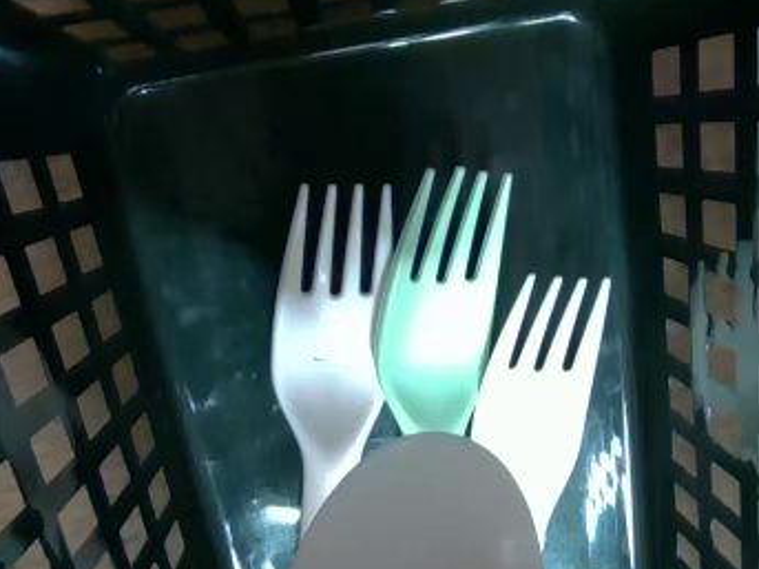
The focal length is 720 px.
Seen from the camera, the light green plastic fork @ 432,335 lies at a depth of fifteen centimetres.
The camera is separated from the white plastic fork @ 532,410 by fifteen centimetres.
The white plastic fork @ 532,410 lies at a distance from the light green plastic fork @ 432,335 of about three centimetres.
